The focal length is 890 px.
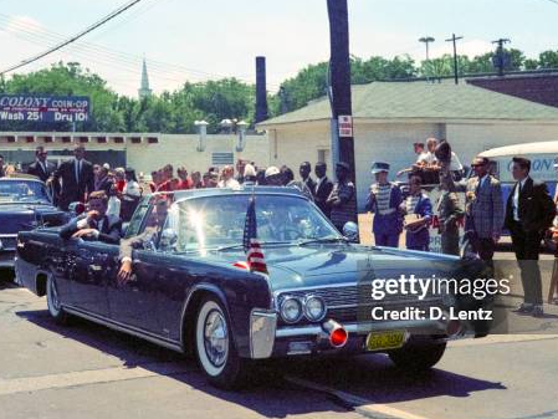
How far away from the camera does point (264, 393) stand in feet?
21.8

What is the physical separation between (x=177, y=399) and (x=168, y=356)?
67.1 inches

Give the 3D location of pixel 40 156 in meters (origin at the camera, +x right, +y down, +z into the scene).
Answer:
(-5.01, -1.12, 18.67)

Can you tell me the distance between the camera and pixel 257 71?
5158 cm

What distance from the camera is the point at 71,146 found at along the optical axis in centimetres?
4157

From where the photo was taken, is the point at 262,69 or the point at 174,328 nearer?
the point at 174,328

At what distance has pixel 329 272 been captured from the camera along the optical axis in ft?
21.4

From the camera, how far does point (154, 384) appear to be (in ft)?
22.9

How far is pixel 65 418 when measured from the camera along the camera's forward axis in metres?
6.02

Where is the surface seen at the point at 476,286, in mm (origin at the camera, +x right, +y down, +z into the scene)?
(1579, 616, 7057)

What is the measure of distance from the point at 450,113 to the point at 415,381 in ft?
80.1

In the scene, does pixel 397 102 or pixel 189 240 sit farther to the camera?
pixel 397 102

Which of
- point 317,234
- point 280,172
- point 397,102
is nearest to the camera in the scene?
point 317,234

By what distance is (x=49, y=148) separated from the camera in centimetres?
4214

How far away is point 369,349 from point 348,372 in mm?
986

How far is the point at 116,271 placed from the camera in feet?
27.0

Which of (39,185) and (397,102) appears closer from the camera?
(39,185)

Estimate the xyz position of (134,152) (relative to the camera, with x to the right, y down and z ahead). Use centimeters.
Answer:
(-728, -289, 4485)

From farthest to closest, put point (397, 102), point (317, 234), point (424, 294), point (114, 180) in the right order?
point (397, 102) → point (114, 180) → point (317, 234) → point (424, 294)

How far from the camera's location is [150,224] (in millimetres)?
8192

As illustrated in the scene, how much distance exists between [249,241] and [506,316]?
323 cm

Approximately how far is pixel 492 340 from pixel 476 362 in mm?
1171

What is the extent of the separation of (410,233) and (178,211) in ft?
12.7
